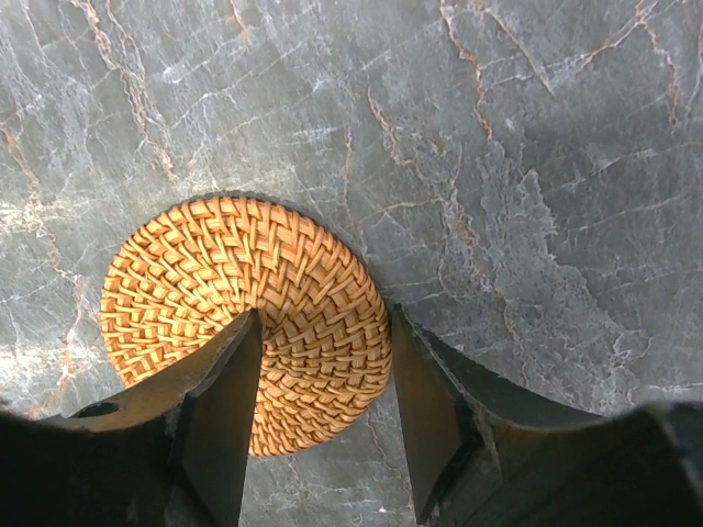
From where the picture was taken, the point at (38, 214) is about 152 mm away.
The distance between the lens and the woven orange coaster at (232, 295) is 149 mm.
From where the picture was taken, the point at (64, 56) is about 132 mm away.
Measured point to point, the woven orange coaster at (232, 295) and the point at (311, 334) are 28 mm apart.
